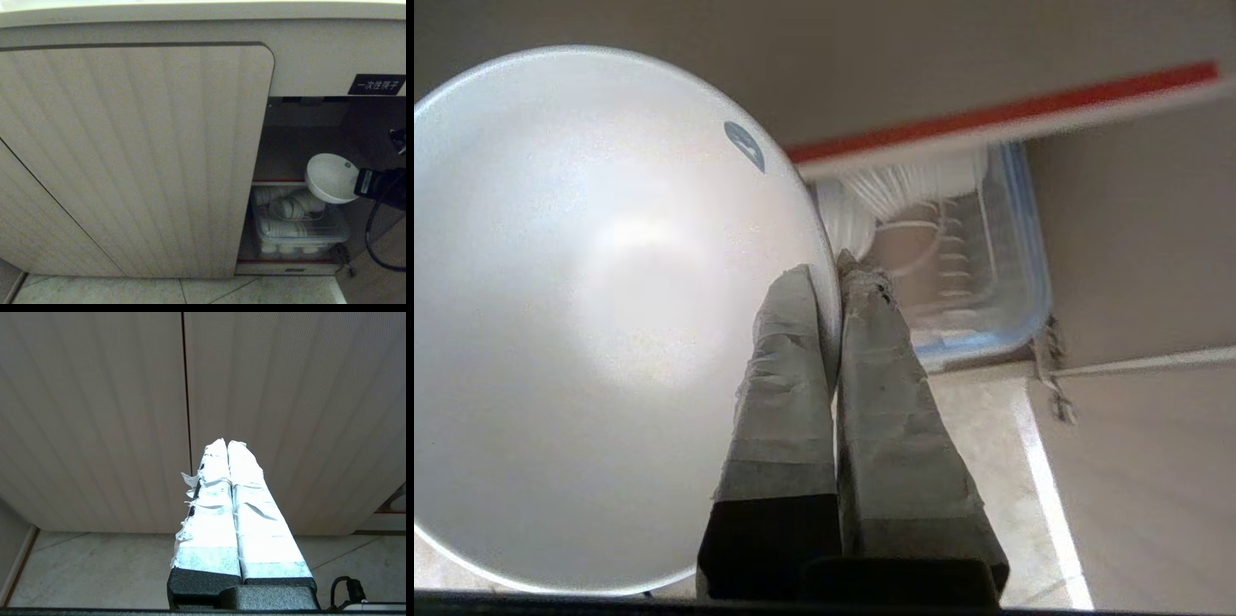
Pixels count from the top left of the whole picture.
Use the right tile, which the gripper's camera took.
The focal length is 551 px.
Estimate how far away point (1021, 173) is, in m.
0.418
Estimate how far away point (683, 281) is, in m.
0.163
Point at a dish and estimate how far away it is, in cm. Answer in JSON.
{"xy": [556, 316], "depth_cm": 16.1}
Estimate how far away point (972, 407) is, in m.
0.674
